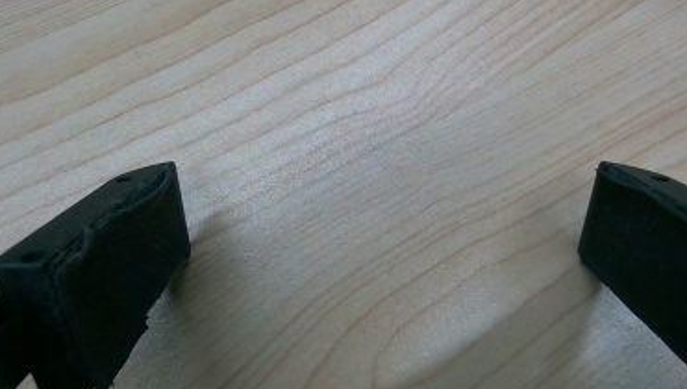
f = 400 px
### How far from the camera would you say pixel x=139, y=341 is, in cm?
Roughly 8.8 cm.

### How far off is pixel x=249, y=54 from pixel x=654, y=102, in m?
That's roughly 0.116 m.

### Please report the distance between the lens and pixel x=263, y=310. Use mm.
Around 90 mm.

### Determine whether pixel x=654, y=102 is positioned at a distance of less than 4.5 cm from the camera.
No

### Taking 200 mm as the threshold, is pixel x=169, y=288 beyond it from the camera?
No

